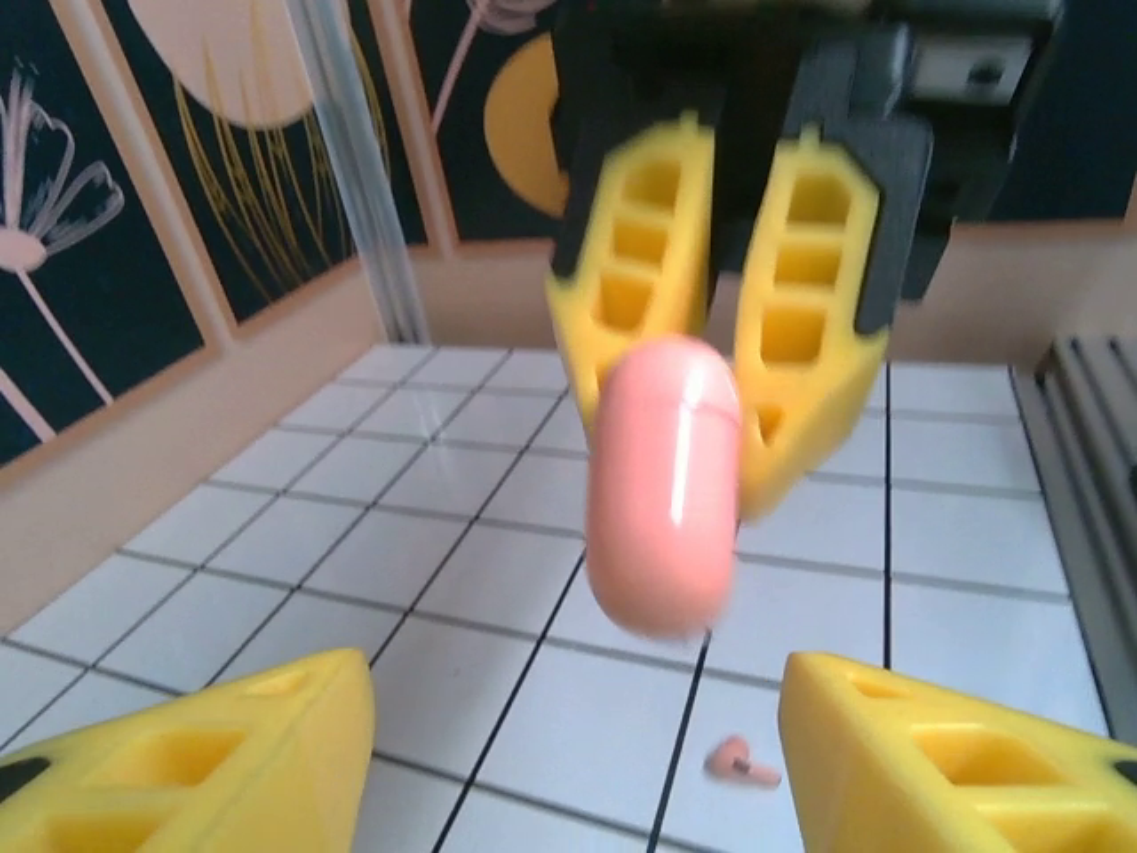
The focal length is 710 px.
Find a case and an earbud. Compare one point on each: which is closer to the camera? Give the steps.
Case: pixel (663, 486), depth ≈ 9.4 cm
Earbud: pixel (741, 765), depth ≈ 34.9 cm
Comparison: 9.4 < 34.9
Closer to the camera: case
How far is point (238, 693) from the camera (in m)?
0.075
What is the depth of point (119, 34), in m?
0.570
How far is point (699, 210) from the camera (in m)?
0.130
